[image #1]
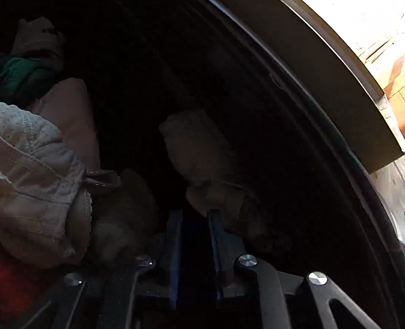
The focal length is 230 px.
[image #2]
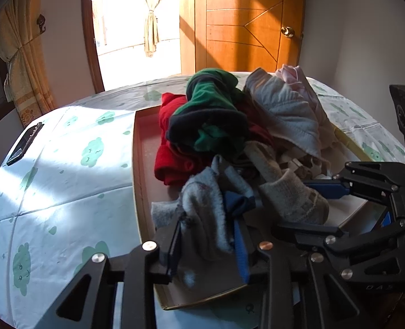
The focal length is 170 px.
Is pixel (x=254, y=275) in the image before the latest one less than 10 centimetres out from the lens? yes
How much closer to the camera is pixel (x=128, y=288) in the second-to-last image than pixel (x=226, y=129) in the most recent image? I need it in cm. 6.6 centimetres
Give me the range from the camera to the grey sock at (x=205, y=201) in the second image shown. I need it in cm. 10.9 centimetres
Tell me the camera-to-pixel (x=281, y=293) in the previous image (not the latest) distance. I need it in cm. 5.8 centimetres
